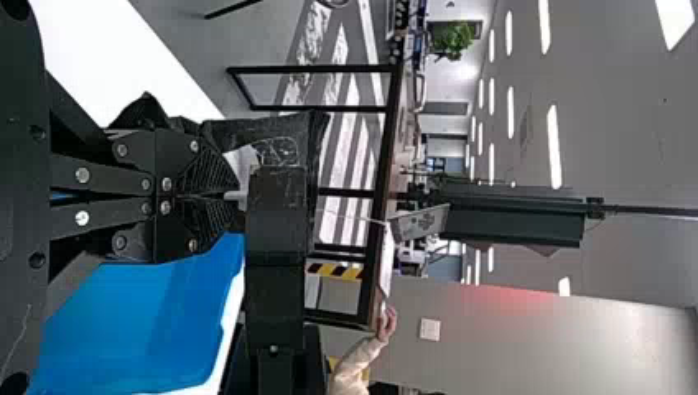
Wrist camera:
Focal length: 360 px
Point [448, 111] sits 8791 millimetres from the camera.
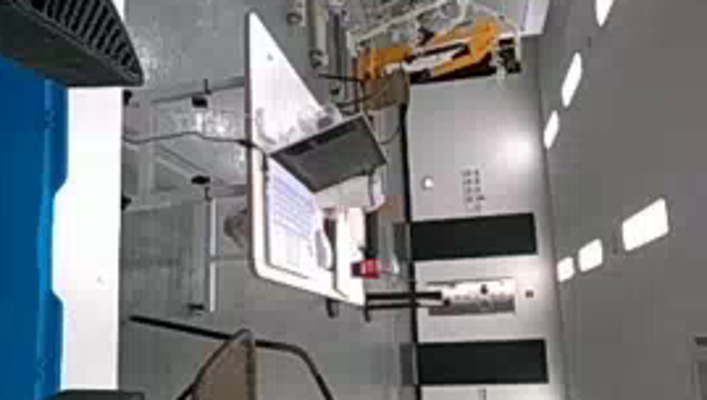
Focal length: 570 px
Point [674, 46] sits 4305 millimetres from the camera.
